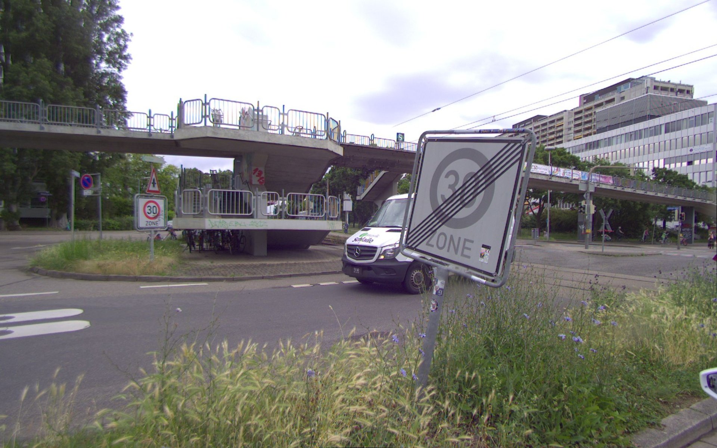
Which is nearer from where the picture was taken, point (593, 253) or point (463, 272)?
point (463, 272)

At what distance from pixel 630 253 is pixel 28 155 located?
4943cm

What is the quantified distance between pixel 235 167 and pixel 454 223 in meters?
21.0

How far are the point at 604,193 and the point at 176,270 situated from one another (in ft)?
143

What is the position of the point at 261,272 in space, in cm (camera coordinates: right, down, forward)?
(-279, 123, 1026)

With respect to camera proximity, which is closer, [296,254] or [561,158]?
[296,254]

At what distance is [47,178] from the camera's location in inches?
1556

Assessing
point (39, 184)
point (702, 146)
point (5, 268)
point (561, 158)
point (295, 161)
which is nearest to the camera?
point (5, 268)

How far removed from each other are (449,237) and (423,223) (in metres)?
0.26

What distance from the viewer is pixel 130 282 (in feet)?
27.2

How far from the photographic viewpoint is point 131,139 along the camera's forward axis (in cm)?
1926

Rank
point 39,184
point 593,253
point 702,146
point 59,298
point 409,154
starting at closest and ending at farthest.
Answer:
point 59,298, point 593,253, point 409,154, point 39,184, point 702,146

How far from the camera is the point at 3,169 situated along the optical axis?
33.3 meters

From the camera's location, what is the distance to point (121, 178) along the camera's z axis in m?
73.5

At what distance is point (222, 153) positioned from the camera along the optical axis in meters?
22.1

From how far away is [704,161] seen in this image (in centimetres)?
7480

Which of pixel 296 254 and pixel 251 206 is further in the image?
pixel 296 254

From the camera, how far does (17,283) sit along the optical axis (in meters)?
8.28

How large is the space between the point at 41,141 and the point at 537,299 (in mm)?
22813

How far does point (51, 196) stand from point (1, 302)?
145ft

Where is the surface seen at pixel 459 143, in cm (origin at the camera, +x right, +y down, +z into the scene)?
(65, -53, 244)

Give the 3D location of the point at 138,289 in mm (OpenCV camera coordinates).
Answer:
(-4555, 1231, 7518)

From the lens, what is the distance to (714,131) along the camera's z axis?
74.5 metres
